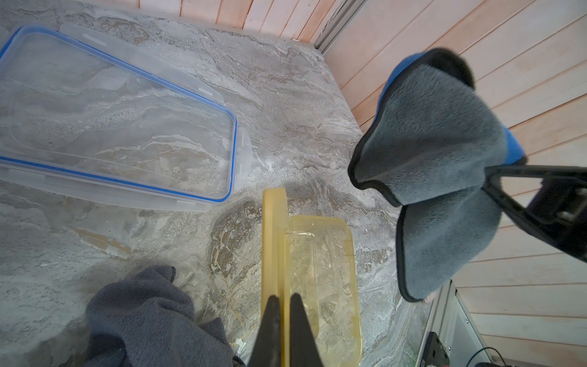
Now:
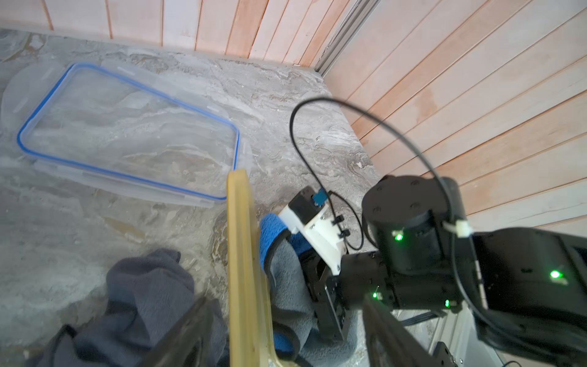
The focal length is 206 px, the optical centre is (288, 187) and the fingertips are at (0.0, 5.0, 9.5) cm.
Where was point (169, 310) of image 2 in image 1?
[168, 354]
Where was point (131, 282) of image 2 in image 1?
[119, 320]
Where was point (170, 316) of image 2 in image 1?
[170, 362]
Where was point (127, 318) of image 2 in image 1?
[115, 361]
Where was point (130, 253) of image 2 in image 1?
[114, 272]
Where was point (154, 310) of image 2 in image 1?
[150, 358]
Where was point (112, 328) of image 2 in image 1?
out of view
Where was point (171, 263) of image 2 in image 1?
[165, 286]
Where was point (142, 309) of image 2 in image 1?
[136, 357]
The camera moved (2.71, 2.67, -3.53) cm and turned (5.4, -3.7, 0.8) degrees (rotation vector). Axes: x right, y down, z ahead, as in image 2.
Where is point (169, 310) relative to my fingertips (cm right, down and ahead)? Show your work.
Same point in image 1: (168, 354)
Lens distortion: small
Corrected for the turn = (168, 354) rotated by (-5.4, 3.7, -0.8) degrees = (178, 384)
Disparity in y = 384 - 310 = 74 px
Pixels from centre = 384 - 187 = 197 px
Depth = (focal length * move down - pixels from centre * move ahead) / disparity = (206 * 2.67 - 197 * (-3.53)) / 74 = (550.02 - (-695.41)) / 74 = 1245.43 / 74 = 16.8 cm
Right of the camera ~ -9.7 cm
Down from the camera ~ 9.4 cm
From the fingertips = (right, down, depth) - fingertips = (-9.7, 9.4, 16.8) - (0.0, 5.0, 9.5) = (-9.7, 4.4, 7.3) cm
Between the fingers? no
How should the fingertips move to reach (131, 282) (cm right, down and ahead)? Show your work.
Same point in image 1: (119, 320)
Lens distortion: small
Corrected for the turn = (119, 320) rotated by (-5.4, 3.7, -0.8) degrees = (132, 344)
Disparity in y = 344 - 282 = 62 px
Pixels from centre = 344 - 187 = 157 px
Depth = (focal length * move down - pixels from centre * move ahead) / disparity = (206 * 2.67 - 157 * (-3.53)) / 62 = (550.02 - (-554.21)) / 62 = 1104.23 / 62 = 17.8 cm
Right of the camera ~ -13.6 cm
Down from the camera ~ 7.6 cm
From the fingertips = (right, down, depth) - fingertips = (-13.6, 7.6, 17.8) - (0.0, 5.0, 9.5) = (-13.6, 2.6, 8.3) cm
Between the fingers? no
